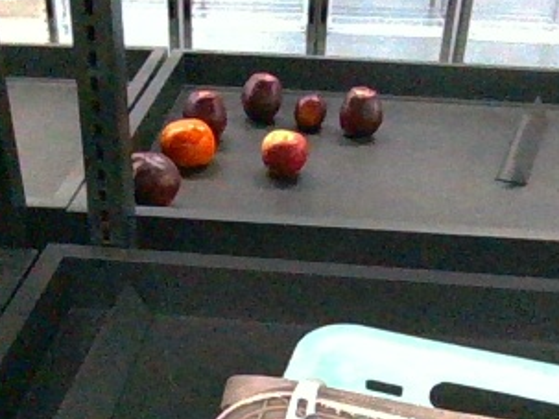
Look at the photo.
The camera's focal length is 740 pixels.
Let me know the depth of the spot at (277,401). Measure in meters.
I'd estimate 0.272 meters.

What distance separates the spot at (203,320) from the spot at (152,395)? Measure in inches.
Close to 5.3 inches.

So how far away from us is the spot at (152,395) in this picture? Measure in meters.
Looks like 0.702 meters.

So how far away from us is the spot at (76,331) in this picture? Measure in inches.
The depth is 30.9 inches.

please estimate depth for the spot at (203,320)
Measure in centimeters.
Its depth is about 81.7 centimeters.

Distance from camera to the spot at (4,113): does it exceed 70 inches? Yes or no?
No.

